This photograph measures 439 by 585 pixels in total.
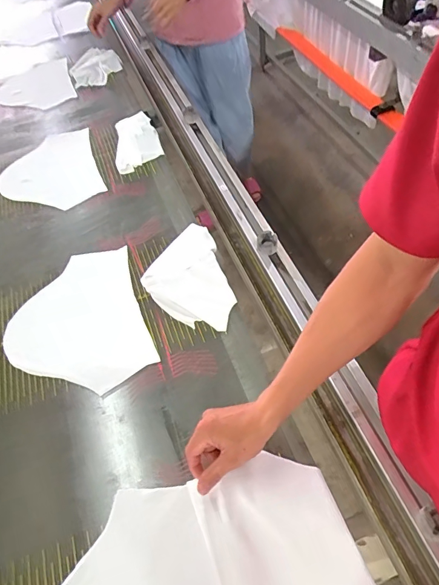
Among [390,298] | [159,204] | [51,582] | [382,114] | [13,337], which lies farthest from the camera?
[382,114]

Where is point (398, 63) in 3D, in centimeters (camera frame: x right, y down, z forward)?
(54.9, -70.2, 130.8)

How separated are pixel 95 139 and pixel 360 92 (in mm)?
1114

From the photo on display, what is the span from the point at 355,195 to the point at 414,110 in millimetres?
1833

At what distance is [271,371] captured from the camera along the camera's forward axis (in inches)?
57.61

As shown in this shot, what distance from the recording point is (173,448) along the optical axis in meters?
0.59

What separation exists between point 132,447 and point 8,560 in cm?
20.1

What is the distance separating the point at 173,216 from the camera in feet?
2.98

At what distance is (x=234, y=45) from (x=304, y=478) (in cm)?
140.5

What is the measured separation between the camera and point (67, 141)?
109.9 cm

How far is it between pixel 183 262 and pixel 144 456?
1.196ft

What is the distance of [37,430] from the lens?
2.061 feet

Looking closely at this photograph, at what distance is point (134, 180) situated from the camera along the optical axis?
39.50 inches

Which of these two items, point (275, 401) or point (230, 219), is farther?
point (230, 219)

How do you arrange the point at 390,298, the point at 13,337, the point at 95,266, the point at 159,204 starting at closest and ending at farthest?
the point at 390,298, the point at 13,337, the point at 95,266, the point at 159,204

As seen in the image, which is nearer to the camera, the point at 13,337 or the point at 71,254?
the point at 13,337

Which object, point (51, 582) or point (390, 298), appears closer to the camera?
point (390, 298)

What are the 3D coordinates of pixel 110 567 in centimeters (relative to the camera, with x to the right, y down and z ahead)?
(-13.5, 34.0, 50.0)

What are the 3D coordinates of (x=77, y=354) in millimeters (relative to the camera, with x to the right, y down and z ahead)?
(-241, 106, 702)

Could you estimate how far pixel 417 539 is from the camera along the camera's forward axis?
0.49 meters

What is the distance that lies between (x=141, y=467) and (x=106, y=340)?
0.23m

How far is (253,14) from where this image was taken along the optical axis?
206.3 cm

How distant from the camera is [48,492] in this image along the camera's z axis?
1.875ft
